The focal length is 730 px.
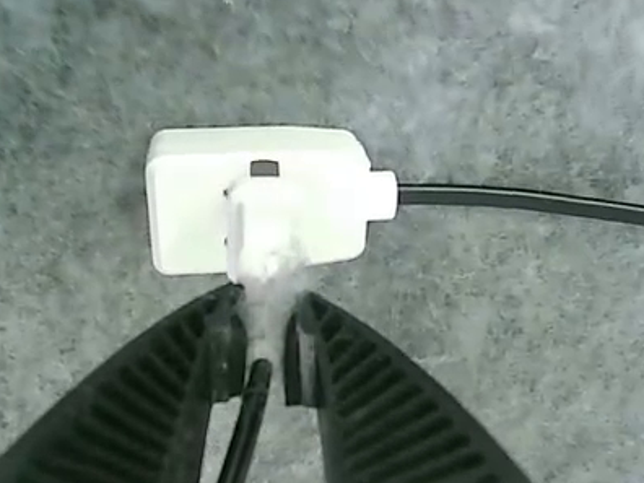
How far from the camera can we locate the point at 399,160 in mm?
179

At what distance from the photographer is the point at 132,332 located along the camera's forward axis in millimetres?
199

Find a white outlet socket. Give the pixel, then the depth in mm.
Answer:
[257,199], 143 mm

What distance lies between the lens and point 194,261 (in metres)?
0.168

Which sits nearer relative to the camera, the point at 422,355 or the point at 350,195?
the point at 350,195

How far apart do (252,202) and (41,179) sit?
0.064m

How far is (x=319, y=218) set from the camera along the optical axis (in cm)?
16.6

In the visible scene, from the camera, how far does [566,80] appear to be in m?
0.171

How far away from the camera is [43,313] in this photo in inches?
7.64

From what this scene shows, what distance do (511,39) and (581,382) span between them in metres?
0.105

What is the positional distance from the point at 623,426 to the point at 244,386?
5.63 inches

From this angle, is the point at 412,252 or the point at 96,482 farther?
the point at 412,252

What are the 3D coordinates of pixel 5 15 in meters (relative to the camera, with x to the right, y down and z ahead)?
(-0.069, -0.049, 0.157)

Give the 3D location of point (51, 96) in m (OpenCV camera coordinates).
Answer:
(-0.062, -0.033, 0.167)

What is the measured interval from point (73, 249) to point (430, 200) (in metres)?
0.090

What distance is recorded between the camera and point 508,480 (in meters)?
0.090

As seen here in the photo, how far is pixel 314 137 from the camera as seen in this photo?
6.60 inches

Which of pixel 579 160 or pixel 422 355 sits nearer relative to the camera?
pixel 579 160

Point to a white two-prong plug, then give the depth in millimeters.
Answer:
(264, 267), 142 millimeters
